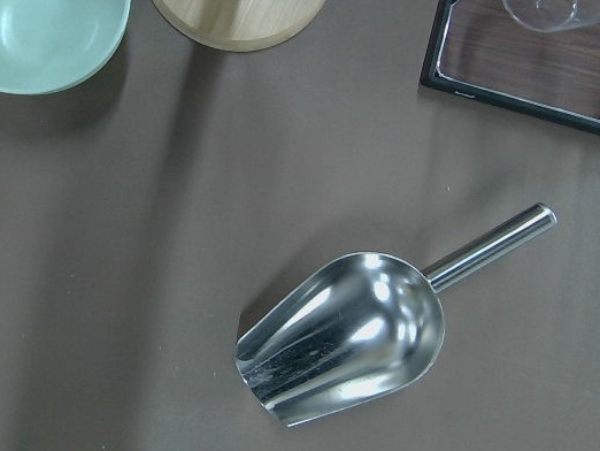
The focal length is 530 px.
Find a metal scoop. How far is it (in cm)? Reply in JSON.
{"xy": [345, 336], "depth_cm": 37.1}
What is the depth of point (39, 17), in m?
0.39
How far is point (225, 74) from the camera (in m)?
0.40
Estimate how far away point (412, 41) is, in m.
0.41
